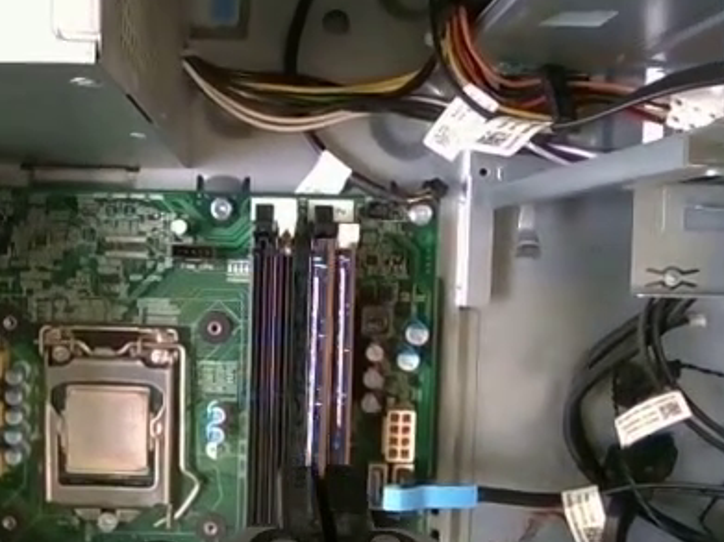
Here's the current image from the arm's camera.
With fingers that open to 2 in, is the square silver processor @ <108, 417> narrow enough for the gripper to close around it? Answer: yep
To move the motherboard @ <47, 380> onto the spot where the square silver processor @ <108, 417> is, which way and how far in camera left/right, up/down and forward/back? Give it in inches. Answer: 0.9 in right; 0.5 in down; 0.0 in forward
